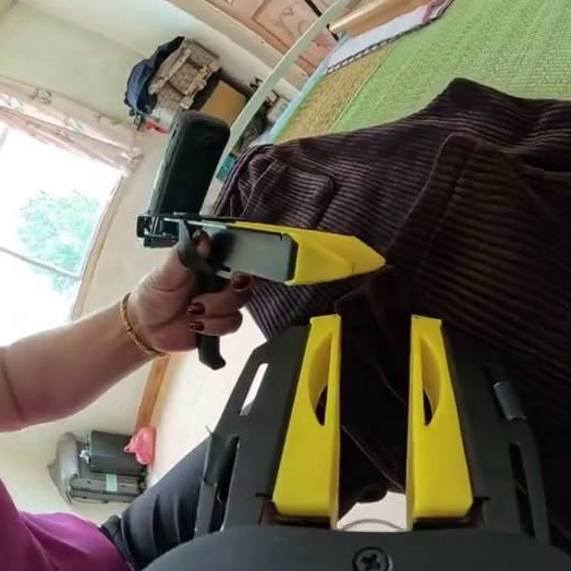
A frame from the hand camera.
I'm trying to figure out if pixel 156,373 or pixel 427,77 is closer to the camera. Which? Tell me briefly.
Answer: Pixel 427,77 is closer to the camera.
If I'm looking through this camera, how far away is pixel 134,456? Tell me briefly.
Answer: It's roughly 120.8 inches from the lens.
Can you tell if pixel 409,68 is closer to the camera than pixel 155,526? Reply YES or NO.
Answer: NO.
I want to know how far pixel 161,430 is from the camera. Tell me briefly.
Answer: 116.6 inches.
